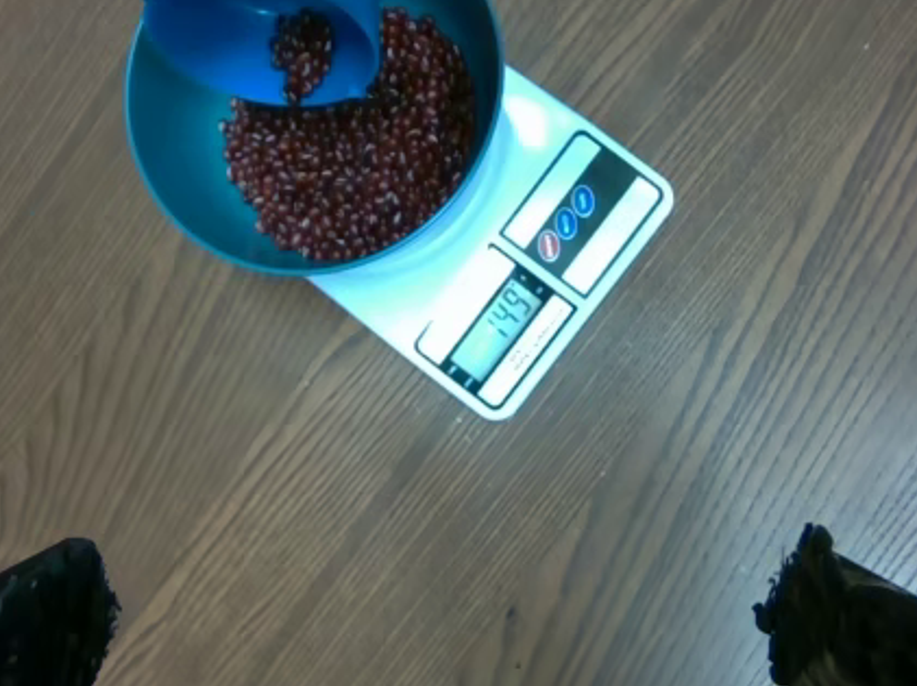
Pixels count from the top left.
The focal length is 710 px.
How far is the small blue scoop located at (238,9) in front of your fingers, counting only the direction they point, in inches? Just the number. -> 9
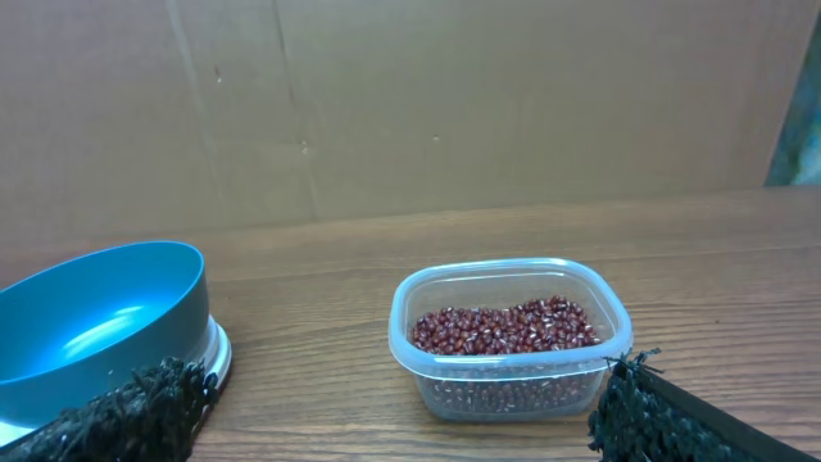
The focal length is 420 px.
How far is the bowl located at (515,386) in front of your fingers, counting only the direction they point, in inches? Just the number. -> 5
